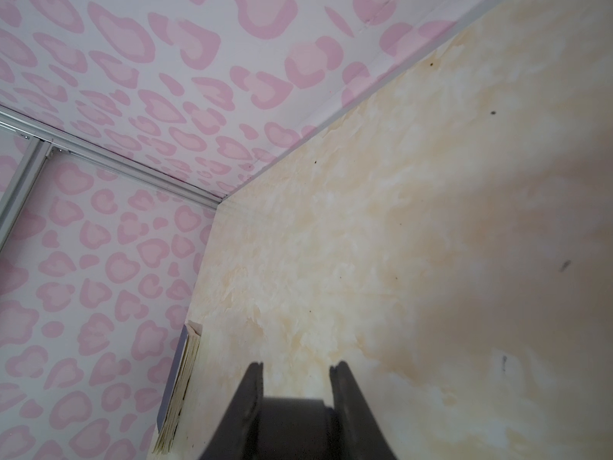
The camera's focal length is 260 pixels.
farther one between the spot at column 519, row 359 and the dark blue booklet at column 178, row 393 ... the dark blue booklet at column 178, row 393
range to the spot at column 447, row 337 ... 144 mm
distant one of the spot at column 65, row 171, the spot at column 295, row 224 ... the spot at column 65, row 171
